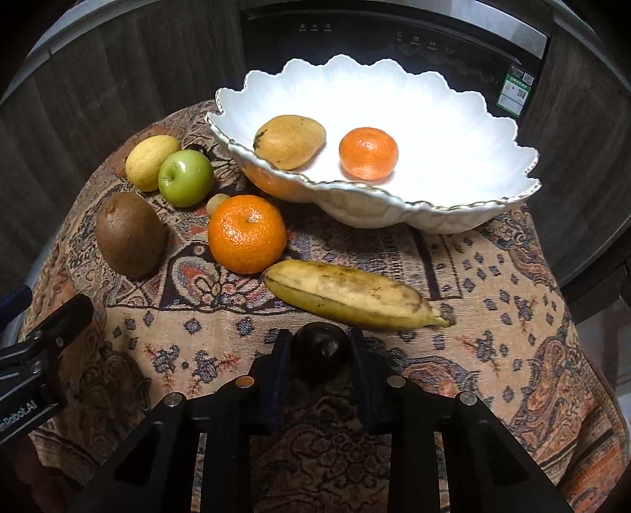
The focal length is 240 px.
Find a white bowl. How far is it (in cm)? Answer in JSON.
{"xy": [461, 171], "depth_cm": 19.0}
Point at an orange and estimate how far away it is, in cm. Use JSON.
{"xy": [246, 227], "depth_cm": 12.6}
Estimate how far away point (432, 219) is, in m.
0.11
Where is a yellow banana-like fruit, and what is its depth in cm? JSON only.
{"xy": [358, 298], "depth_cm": 11.7}
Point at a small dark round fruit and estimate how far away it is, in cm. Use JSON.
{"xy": [320, 346], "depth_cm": 10.3}
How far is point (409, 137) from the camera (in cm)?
22.0
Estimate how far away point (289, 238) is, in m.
0.17
